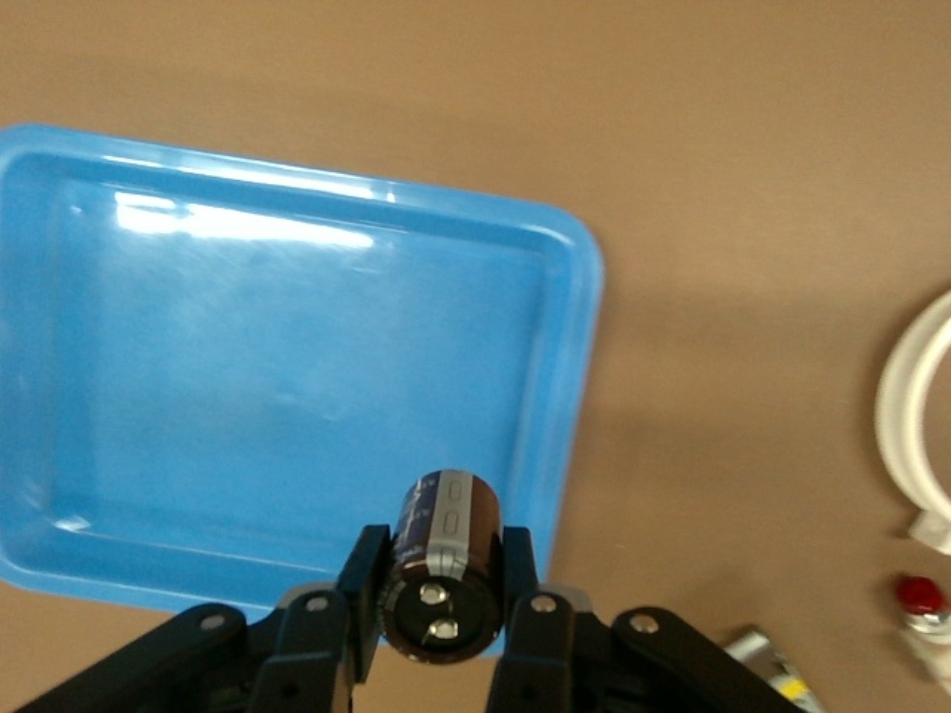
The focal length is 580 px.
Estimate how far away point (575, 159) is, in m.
0.32
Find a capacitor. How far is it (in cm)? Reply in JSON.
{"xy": [440, 597], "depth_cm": 12.9}
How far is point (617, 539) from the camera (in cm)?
36.4
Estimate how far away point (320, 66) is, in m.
0.31
